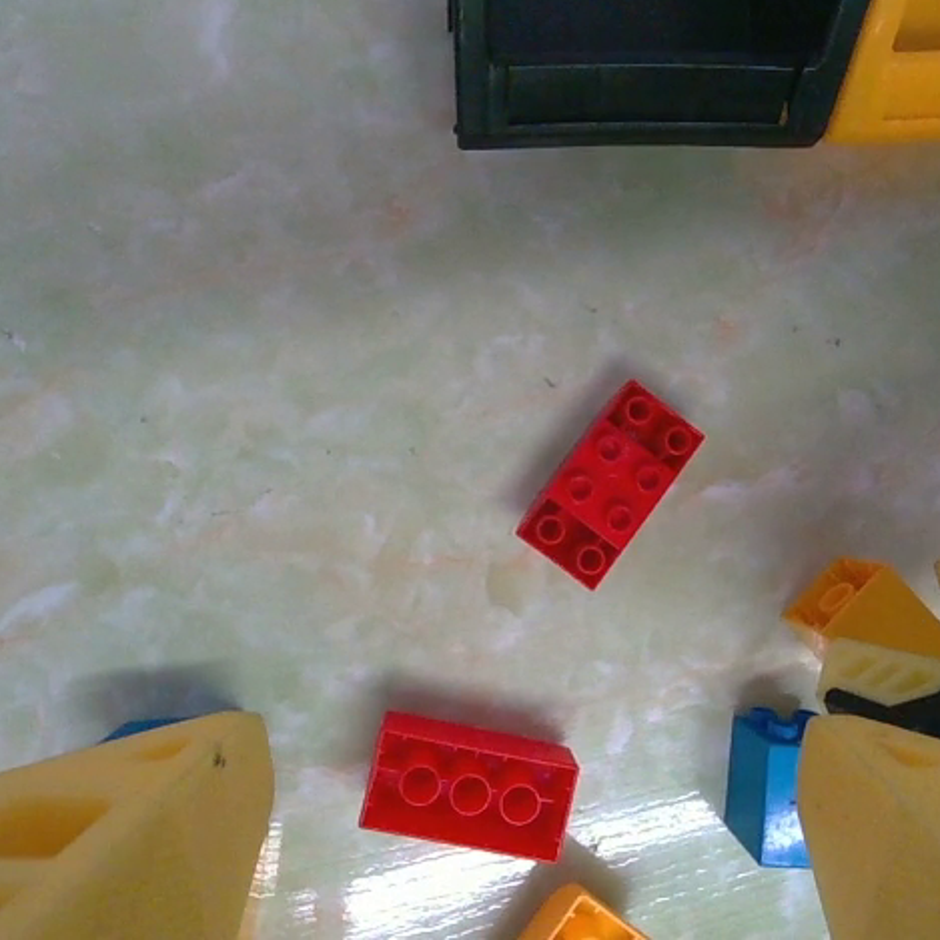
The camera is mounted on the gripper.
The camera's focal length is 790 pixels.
Longest visible extent of the red brick at 467,786?
64 mm.
Find the distance between the black bin at 646,99 and the camera.
244 mm.
What is the depth value of the blue brick at 766,786?
247 mm.
What's the z-distance of the red brick at 467,786 from the camera?
248 mm.
